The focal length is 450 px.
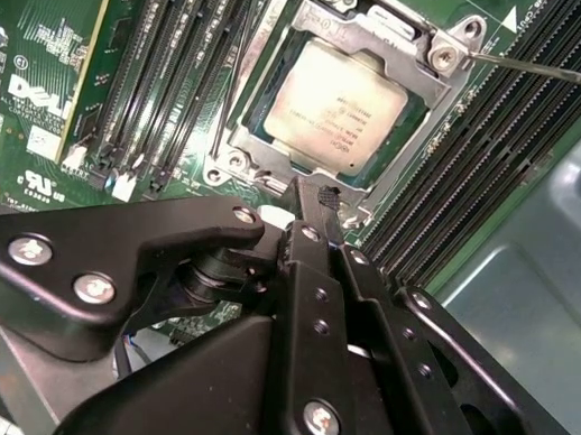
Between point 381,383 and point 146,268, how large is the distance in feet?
0.170

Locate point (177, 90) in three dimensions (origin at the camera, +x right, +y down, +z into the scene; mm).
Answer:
(-42, -47, 165)

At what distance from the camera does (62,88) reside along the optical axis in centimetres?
16.7

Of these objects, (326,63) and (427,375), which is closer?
(427,375)

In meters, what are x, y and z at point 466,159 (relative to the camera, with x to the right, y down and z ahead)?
(0.069, -0.023, 0.178)

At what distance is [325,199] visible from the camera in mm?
156

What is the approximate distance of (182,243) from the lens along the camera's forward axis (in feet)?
0.307

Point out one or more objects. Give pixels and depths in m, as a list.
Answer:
- thin metal lever rod [558, 72]: 0.117 m
- cpu cover [417, 88]: 0.156 m

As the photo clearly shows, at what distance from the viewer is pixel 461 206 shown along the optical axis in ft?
0.619

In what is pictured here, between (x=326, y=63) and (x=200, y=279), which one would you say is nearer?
(x=200, y=279)

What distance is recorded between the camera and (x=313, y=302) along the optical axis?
9.0 cm

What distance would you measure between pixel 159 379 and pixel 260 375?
0.018 meters

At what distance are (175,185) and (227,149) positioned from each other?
0.098 feet

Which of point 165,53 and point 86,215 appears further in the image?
point 165,53

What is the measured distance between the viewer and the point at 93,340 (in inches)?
2.58

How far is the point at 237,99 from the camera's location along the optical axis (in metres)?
0.167

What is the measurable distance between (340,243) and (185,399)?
8.1 cm

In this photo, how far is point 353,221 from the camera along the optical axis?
190 millimetres
